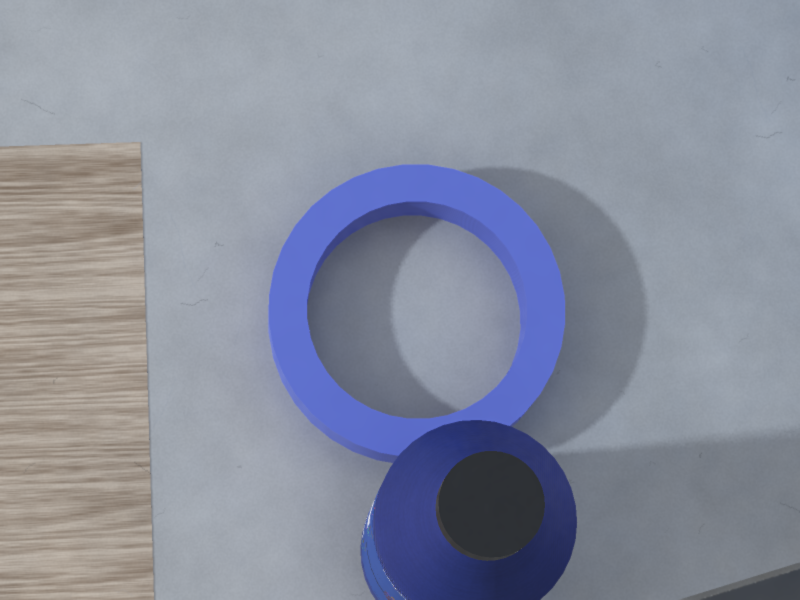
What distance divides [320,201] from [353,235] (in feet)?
0.092

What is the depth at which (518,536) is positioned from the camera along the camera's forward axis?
72.0cm

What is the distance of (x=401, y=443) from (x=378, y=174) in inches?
3.70

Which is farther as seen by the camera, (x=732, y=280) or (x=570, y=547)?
(x=732, y=280)

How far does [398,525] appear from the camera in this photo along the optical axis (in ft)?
2.491

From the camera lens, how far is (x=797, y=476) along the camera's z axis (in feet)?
2.965

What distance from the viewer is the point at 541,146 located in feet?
3.017

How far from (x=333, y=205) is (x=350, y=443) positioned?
82 millimetres

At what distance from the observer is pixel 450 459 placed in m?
0.752

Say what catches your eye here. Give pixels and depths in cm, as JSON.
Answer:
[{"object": "bottle", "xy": [470, 518], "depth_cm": 72.0}]

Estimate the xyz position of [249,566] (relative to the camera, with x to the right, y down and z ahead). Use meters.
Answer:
(-0.052, 0.092, 0.888)

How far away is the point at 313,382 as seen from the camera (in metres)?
0.876

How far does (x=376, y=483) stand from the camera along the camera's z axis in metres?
0.896

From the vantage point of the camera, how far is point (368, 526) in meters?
0.824

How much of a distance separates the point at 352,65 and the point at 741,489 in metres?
0.205

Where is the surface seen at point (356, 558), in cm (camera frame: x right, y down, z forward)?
(-1.5, 9.0, 89.1)

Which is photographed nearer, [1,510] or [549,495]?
[549,495]
